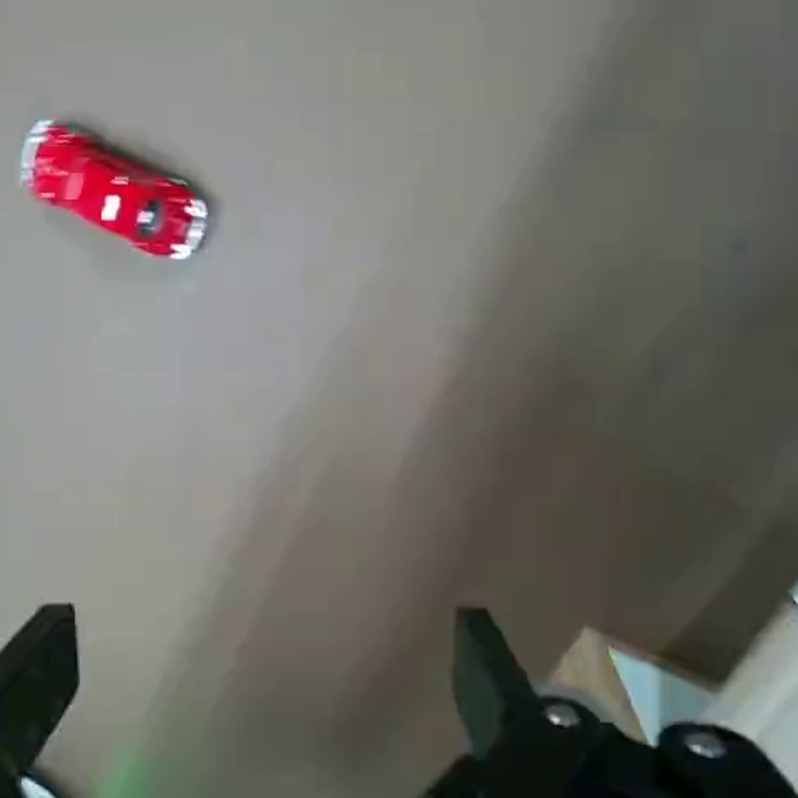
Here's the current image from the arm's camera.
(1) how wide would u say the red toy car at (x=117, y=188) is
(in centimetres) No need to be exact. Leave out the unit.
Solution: 5
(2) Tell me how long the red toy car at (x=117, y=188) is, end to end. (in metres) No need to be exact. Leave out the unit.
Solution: 0.13
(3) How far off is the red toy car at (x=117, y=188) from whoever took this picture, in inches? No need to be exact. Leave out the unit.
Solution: 15
